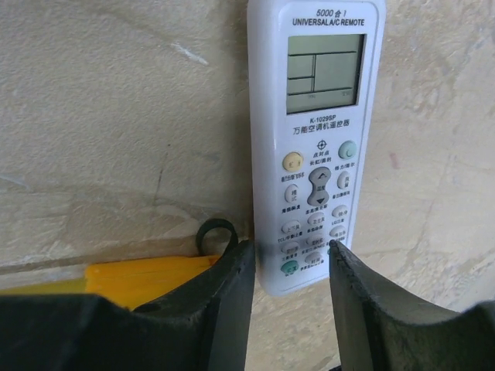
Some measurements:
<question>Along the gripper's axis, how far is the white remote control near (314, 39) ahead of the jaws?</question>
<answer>Roughly 26 mm ahead of the tips.</answer>
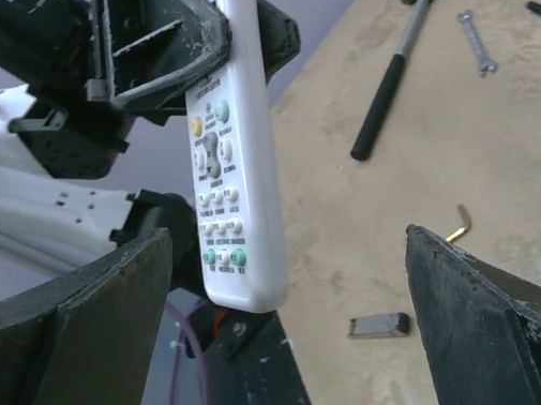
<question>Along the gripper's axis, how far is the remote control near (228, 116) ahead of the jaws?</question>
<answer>Roughly 42 mm ahead of the tips.</answer>
